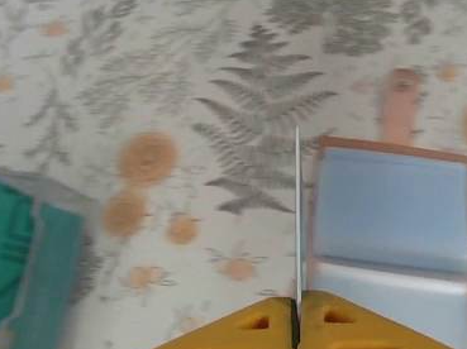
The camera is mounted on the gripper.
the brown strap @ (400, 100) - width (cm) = 2.4
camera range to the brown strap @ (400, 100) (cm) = 36.2
